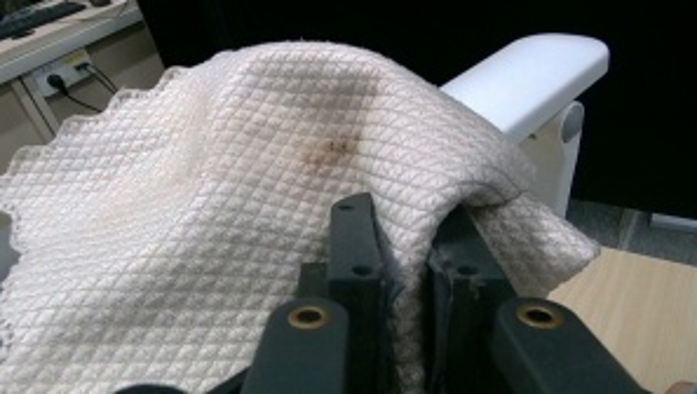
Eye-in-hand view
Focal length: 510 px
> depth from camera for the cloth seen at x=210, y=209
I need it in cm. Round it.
About 11 centimeters
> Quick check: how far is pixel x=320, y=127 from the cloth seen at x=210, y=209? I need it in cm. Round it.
About 4 centimeters
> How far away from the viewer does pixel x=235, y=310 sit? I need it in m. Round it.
About 0.11 meters
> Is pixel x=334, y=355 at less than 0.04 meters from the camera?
No
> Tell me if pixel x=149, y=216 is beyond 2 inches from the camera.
Yes
